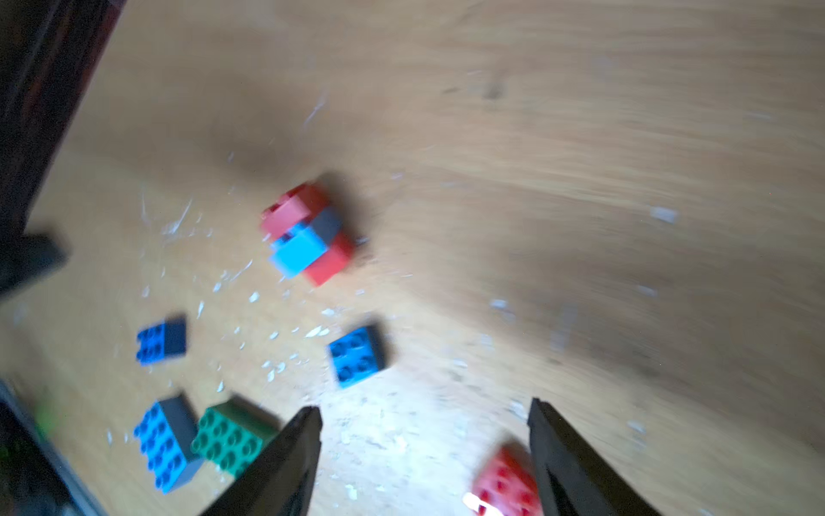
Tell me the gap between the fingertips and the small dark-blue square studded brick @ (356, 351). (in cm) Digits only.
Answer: 11.6
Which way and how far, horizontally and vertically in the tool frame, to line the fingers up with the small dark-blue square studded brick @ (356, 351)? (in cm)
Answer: left by 4.4 / down by 5.8
